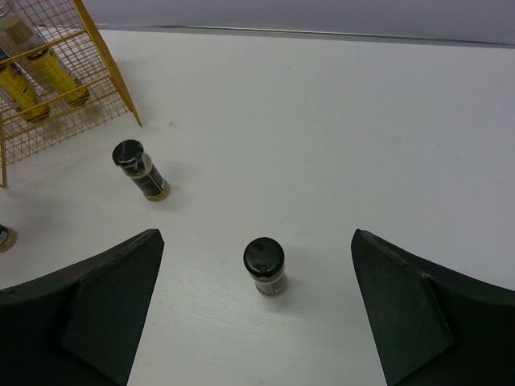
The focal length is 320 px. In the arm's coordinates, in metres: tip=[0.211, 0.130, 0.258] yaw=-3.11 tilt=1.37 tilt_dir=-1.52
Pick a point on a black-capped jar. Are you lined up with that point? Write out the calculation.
Black-capped jar: at (263, 255)
Going straight down, the gripper lands at: (282, 318)
Error right in the image ≈ -0.012 m
Error up in the image ≈ 0.044 m
Image right, in the arm's axes = (cos(yaw), sin(yaw)) = (cos(-3.11), sin(-3.11)) = (-1.000, -0.032)
Image up, in the arm's axes = (-sin(yaw), cos(yaw)) = (0.032, -1.000)
Move = error right × image right + error up × image up = -0.012 × (-1.000, -0.032) + 0.044 × (0.032, -1.000) = (0.013, -0.044) m
Goal = tip + move = (0.211, 0.130) + (0.013, -0.044) = (0.224, 0.086) m
Length of the move = √(0.013² + (-0.044)²) = 0.046 m
Lined up (within 0.02 m)? 0.046 ≥ 0.02, so no
